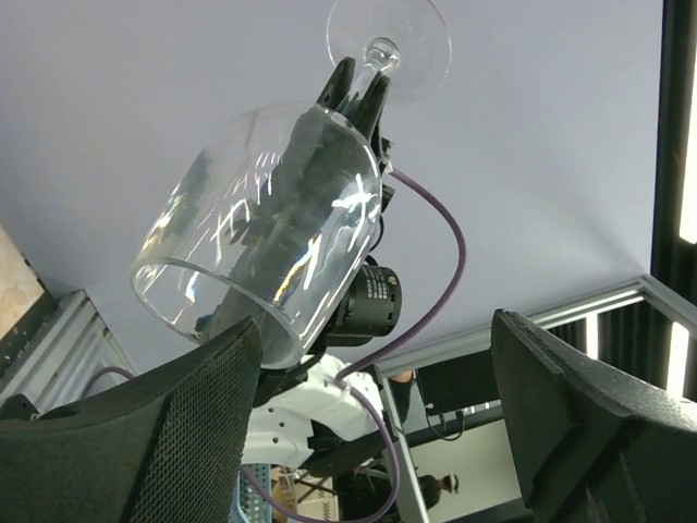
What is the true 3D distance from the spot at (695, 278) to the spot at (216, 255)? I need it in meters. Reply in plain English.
That's roughly 2.635 m.
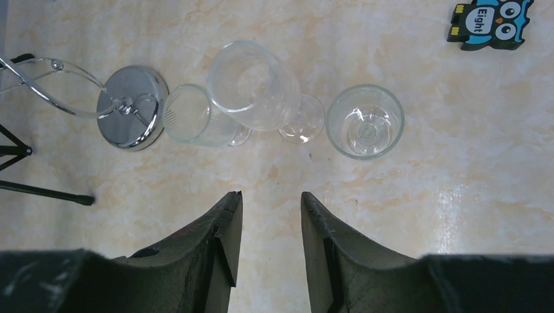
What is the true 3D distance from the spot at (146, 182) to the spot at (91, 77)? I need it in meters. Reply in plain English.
That's roughly 0.244 m.
